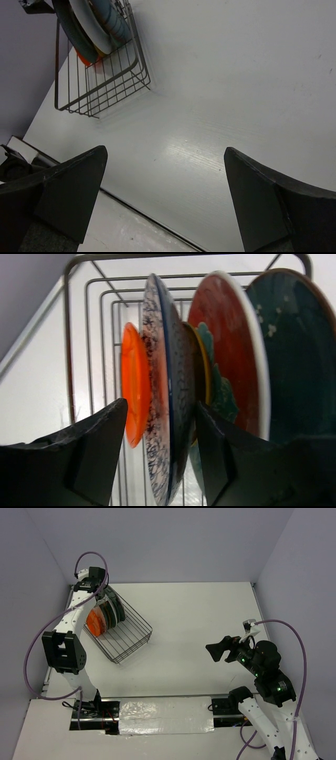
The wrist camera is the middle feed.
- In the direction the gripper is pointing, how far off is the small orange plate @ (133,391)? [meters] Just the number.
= 0.041
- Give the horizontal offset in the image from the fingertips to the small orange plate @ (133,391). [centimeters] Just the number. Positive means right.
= -2.8
